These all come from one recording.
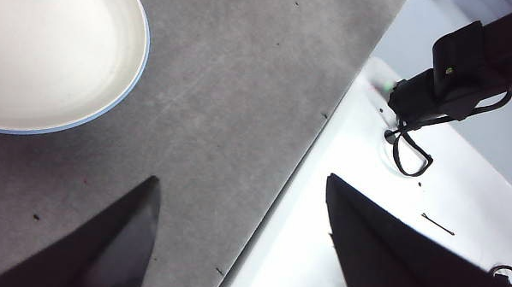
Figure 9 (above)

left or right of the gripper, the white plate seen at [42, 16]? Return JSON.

{"answer": "left"}

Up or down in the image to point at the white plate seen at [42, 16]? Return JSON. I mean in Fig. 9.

{"answer": "up"}

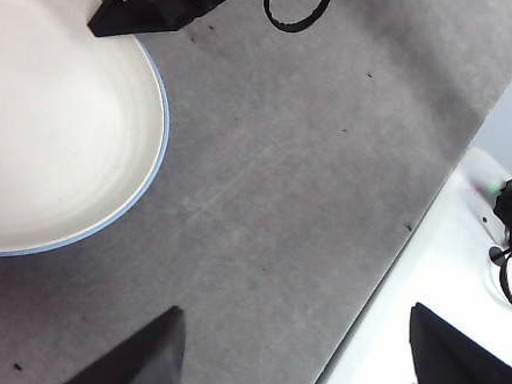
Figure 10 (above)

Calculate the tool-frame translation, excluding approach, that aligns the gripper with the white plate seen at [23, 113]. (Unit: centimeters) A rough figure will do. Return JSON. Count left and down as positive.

{"left_cm": 17, "down_cm": 0}

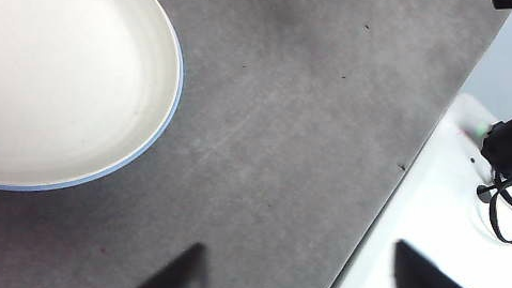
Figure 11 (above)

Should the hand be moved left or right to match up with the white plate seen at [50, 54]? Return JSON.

{"answer": "left"}

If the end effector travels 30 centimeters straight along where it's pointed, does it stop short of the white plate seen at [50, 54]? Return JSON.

{"answer": false}

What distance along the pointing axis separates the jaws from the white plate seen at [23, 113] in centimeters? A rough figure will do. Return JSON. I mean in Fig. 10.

{"answer_cm": 22}

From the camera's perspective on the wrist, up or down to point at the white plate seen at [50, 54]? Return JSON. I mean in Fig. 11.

{"answer": "up"}

